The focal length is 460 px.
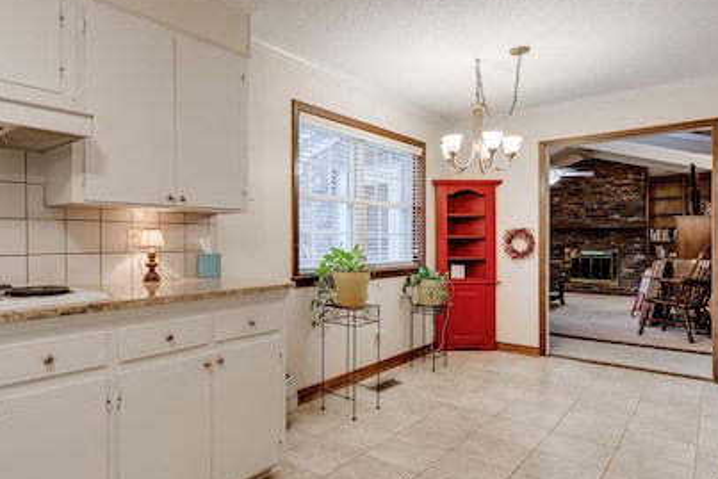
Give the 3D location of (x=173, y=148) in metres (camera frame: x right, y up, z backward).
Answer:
(-0.91, 0.44, -2.15)

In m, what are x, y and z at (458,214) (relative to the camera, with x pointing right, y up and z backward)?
(1.04, 0.27, -5.16)

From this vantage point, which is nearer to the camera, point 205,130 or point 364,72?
point 205,130

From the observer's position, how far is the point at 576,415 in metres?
3.34

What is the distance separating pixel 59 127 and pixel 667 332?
7.31 meters

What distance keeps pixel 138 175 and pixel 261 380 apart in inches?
44.6

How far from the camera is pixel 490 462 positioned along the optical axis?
2.61 metres

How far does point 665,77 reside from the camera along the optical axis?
4.14 metres

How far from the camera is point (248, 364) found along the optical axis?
84.9 inches

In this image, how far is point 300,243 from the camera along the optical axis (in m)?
3.48

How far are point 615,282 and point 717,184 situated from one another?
6975mm

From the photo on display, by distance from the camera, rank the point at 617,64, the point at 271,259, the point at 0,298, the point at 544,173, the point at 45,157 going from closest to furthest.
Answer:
the point at 0,298 < the point at 45,157 < the point at 271,259 < the point at 617,64 < the point at 544,173

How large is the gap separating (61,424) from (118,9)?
1.72 m

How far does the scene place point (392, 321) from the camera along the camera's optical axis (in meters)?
4.46

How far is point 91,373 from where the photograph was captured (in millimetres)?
1557

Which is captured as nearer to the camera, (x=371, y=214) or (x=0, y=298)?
(x=0, y=298)

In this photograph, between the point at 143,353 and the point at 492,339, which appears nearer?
the point at 143,353

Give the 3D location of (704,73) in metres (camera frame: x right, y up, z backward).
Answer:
(2.80, 1.36, -4.11)

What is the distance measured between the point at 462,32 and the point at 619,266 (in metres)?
9.11

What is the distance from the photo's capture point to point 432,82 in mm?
4065

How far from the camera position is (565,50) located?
3424 mm

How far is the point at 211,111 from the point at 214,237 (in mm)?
766

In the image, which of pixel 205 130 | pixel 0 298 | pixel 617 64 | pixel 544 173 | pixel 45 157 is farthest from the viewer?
pixel 544 173
